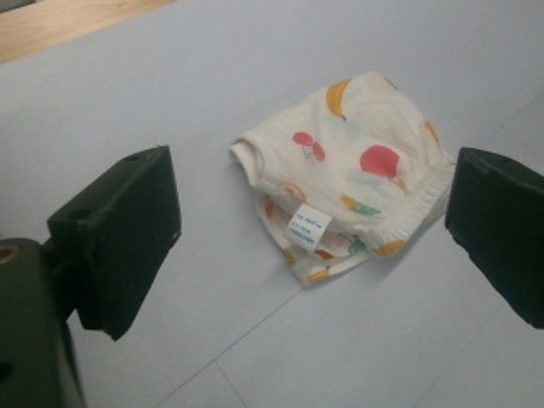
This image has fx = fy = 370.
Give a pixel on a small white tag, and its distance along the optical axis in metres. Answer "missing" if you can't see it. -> (308, 226), 0.22 m
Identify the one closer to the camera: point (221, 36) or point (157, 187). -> point (157, 187)
